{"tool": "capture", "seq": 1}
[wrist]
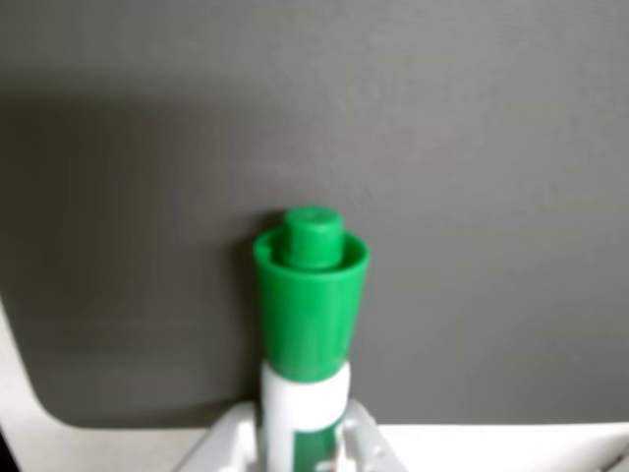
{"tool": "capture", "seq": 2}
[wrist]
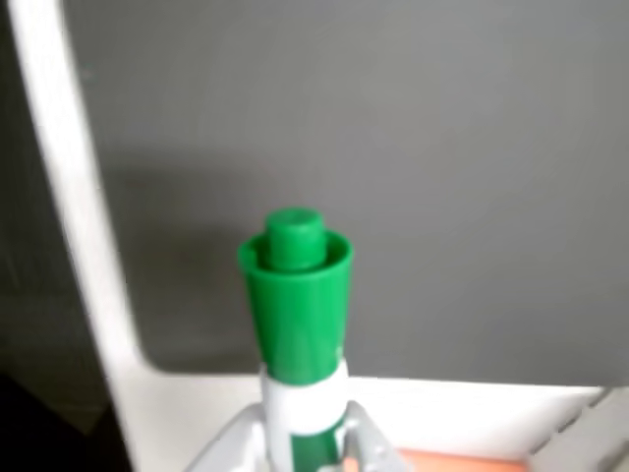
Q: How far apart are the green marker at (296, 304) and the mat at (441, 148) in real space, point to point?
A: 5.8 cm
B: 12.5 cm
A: A
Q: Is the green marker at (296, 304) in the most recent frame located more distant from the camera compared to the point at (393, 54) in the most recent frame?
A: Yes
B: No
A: B
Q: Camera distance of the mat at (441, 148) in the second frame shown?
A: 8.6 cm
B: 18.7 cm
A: A
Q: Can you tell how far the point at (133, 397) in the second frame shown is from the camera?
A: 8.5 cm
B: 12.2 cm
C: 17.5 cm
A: B
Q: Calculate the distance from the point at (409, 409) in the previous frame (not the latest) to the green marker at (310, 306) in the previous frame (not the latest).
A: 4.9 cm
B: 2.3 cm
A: A
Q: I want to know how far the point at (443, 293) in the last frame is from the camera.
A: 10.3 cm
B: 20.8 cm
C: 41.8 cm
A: A
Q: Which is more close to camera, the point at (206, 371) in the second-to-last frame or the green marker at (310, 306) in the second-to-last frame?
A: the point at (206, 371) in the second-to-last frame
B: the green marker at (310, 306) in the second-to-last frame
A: B
